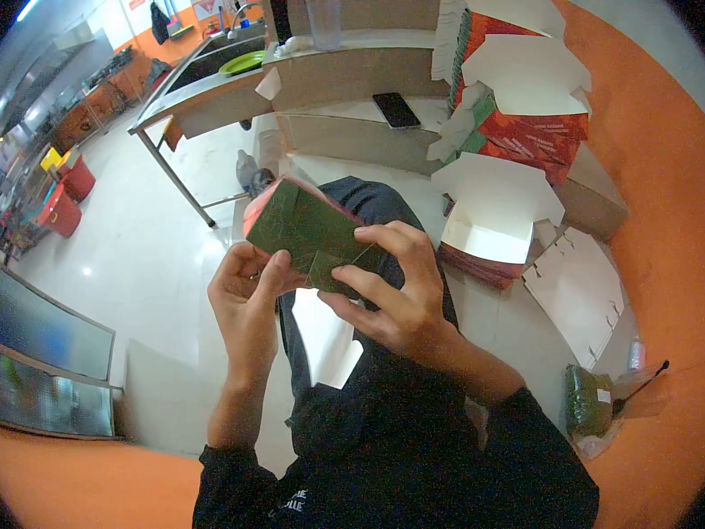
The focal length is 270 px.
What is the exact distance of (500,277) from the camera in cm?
50.5

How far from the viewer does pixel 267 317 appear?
0.215 meters

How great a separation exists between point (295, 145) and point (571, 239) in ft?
2.828

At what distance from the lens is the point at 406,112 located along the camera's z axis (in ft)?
1.930

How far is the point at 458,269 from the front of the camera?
54.6 cm

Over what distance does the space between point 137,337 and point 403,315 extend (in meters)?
1.545

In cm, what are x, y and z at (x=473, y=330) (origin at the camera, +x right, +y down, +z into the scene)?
(24.9, 13.4, 50.6)

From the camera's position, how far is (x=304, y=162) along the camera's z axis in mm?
742

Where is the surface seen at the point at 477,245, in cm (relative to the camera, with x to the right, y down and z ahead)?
(25.5, -3.8, 50.8)

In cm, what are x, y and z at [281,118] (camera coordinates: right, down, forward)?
(-19.5, -40.6, 65.4)

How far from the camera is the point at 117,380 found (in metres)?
0.930

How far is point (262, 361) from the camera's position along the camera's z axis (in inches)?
8.88

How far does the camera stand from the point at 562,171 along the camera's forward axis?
15.20 inches

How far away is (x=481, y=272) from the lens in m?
0.518
